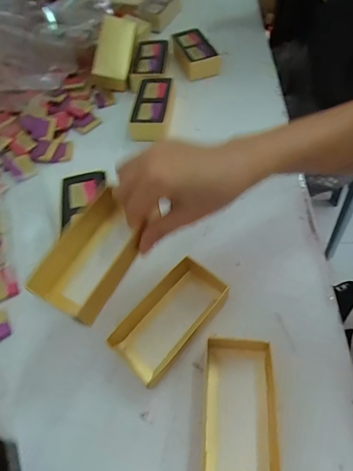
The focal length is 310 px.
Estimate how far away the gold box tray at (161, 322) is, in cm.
30.9
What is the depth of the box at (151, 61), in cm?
55.2
